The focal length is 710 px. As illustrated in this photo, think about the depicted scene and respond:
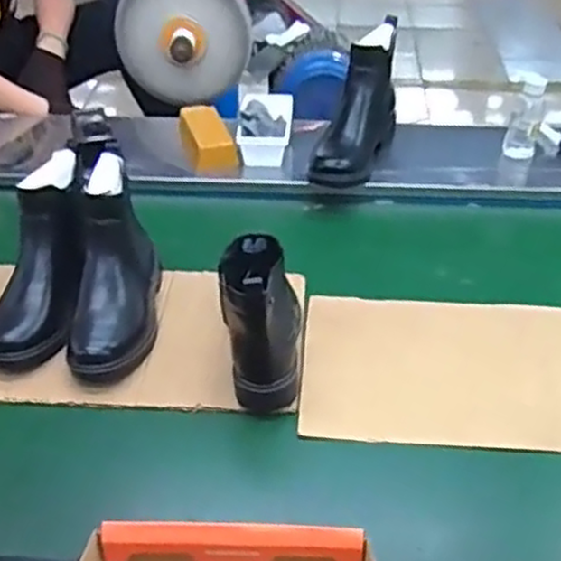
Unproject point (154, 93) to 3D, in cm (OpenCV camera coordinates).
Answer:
(-25.8, -37.7, 154.1)

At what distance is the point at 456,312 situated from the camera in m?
0.90

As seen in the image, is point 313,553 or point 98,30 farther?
point 98,30

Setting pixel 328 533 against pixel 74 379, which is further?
pixel 74 379

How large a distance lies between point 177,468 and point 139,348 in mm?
160

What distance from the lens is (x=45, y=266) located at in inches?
33.83

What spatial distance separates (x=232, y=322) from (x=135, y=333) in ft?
0.50

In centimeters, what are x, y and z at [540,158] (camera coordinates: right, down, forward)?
(44.2, -20.1, 123.9)

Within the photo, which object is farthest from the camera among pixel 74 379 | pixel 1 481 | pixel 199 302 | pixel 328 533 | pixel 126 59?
pixel 126 59

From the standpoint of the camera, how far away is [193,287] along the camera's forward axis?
37.60 inches

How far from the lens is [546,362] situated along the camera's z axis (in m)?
0.85

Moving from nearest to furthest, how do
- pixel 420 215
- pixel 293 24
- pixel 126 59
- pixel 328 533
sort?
pixel 328 533, pixel 420 215, pixel 126 59, pixel 293 24

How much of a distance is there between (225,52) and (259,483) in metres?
1.02

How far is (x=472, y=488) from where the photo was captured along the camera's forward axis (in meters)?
0.71

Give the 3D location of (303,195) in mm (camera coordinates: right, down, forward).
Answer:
(37, -130, 1159)

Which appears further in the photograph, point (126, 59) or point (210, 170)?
point (126, 59)

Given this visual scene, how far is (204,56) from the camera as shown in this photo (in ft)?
4.93

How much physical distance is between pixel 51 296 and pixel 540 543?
60.8cm

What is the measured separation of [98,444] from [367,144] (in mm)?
648

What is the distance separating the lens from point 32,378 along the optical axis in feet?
2.69

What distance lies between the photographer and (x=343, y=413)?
30.26 inches

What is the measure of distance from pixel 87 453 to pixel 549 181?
34.54 inches

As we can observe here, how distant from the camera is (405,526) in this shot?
0.70 metres
